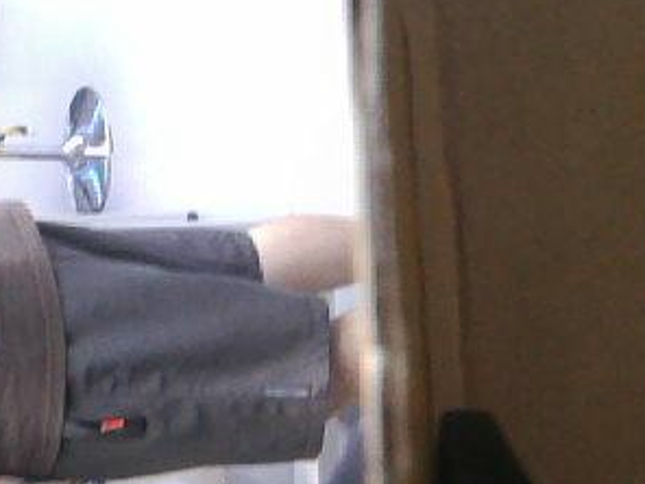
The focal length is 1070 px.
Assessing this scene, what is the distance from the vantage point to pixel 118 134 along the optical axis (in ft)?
12.14

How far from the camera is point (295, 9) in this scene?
269.0cm

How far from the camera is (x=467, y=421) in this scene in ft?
0.37

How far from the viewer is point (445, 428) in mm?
113

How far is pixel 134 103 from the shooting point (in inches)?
141.19

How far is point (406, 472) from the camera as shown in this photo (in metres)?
0.10
